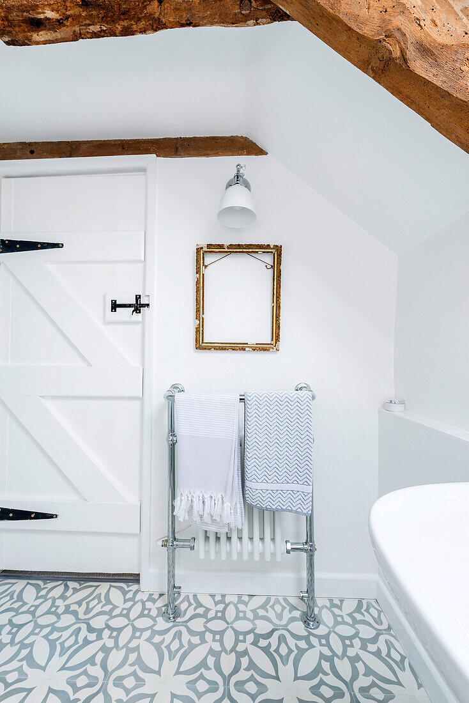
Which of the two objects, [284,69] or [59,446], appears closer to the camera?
[284,69]

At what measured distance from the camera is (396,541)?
0.50 metres

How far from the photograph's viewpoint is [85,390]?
5.46 ft

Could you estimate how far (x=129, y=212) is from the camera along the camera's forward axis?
1.68m

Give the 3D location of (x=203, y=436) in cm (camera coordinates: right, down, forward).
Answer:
(-13, 34, 142)

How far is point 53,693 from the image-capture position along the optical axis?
112 cm

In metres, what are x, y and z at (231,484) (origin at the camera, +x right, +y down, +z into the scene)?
(-0.01, 0.54, 1.41)

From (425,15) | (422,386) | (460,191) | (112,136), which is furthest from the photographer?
(112,136)

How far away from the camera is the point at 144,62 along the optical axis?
4.02ft

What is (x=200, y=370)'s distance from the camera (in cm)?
163

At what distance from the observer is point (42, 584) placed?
1638mm

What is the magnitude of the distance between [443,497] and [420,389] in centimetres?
87

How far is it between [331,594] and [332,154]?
1.85m

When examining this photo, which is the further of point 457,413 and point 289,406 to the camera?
point 289,406

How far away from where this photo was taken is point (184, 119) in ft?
4.97

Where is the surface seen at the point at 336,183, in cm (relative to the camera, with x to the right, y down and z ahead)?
(43, -70, 147)

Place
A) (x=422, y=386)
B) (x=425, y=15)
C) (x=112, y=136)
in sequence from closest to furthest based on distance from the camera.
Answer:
(x=425, y=15) → (x=422, y=386) → (x=112, y=136)

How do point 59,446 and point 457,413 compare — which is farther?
point 59,446

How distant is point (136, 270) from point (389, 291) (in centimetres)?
118

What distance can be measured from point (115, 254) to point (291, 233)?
0.83 metres

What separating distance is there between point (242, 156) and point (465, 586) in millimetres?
1704

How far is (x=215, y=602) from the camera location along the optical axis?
4.96ft

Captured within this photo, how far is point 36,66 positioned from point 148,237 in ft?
2.29
